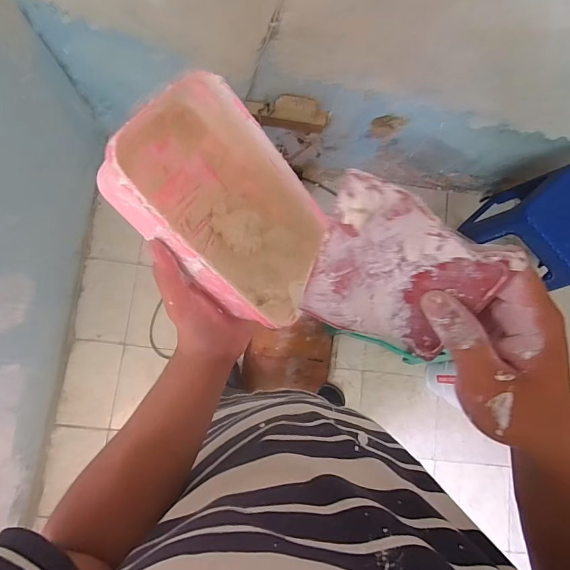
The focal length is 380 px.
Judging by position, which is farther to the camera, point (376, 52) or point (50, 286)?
point (50, 286)

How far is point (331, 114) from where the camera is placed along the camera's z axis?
1215 millimetres

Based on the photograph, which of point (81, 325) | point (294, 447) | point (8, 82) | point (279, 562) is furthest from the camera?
point (81, 325)

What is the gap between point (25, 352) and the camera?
1.108 m

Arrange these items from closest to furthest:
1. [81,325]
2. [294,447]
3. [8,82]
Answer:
[294,447] → [8,82] → [81,325]

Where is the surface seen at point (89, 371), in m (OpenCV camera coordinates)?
(-0.712, 0.315, 1.393)

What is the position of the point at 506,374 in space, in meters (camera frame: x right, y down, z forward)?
(0.124, 0.051, 0.215)

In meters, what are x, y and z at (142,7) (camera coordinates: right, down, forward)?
(-0.341, -0.665, 0.916)

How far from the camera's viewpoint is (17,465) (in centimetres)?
115.9

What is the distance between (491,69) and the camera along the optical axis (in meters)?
0.943

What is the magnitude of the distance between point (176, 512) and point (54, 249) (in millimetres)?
1089

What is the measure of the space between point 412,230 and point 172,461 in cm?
28.4

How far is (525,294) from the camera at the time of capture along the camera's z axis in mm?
209

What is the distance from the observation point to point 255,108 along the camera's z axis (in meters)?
1.192

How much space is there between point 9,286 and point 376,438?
1.051 m

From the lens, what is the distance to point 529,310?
0.210 metres

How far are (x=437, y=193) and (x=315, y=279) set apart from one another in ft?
4.816

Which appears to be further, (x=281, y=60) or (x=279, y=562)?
(x=281, y=60)

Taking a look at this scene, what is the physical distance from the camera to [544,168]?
1.340m

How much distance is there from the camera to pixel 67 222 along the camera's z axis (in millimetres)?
1188

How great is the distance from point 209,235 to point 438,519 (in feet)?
0.937

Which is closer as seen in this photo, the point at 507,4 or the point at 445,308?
the point at 445,308

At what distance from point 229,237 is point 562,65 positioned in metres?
1.043
